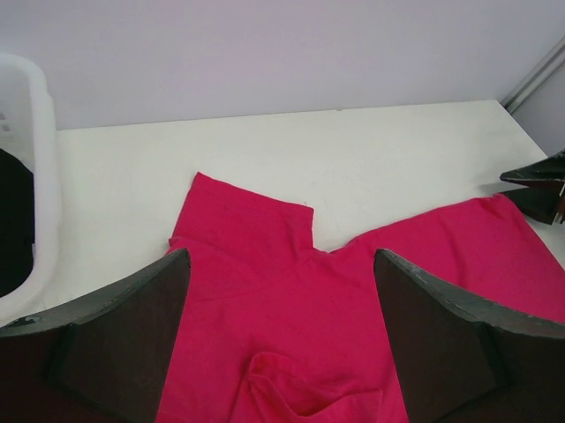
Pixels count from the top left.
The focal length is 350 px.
Determine whether point (109, 160) or point (234, 331) is closer to the camera.
Point (234, 331), I think.
What's the depth of point (486, 99) in this frame?
About 725 mm from the camera.
What's the camera depth reading for point (127, 390)?
It's roughly 93 mm from the lens.
